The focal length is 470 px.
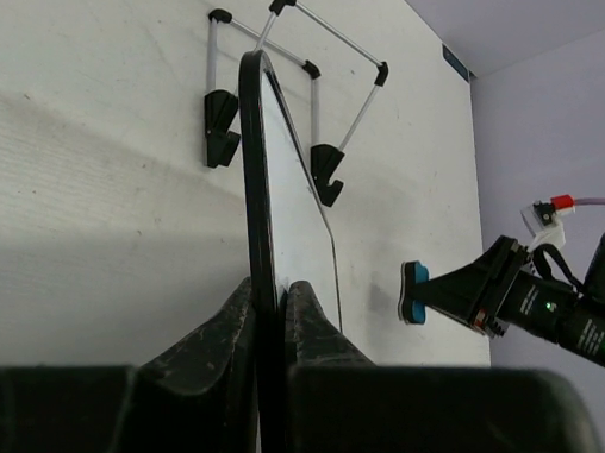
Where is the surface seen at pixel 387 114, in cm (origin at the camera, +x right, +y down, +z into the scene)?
(12.4, -16.3, 68.8)

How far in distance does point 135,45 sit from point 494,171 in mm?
745

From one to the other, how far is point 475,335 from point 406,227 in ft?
0.82

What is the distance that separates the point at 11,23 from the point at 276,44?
0.27 metres

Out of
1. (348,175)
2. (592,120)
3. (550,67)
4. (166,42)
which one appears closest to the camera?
(166,42)

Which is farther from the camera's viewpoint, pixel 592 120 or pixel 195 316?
pixel 592 120

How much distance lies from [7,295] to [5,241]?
0.03 metres

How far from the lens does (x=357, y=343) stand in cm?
54.0

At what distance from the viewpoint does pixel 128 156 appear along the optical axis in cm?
36.9

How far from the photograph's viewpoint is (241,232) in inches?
17.34

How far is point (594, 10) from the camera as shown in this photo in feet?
2.67

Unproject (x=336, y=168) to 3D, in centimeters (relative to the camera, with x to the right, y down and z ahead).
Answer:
(3.8, -6.5, 52.3)

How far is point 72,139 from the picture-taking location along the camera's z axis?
338 mm

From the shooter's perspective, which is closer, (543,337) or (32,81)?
(32,81)

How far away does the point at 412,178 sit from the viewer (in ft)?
2.32

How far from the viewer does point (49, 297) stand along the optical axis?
1.009ft

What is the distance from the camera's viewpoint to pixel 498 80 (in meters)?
0.97

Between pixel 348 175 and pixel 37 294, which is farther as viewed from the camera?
pixel 348 175

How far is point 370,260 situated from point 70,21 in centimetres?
40.4

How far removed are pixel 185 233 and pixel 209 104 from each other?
0.12 m

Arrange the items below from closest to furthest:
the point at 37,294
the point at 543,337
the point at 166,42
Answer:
the point at 37,294 < the point at 166,42 < the point at 543,337

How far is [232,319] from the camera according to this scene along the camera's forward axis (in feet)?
0.34

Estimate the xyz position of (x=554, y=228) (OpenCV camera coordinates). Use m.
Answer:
(0.260, 0.003, 0.484)
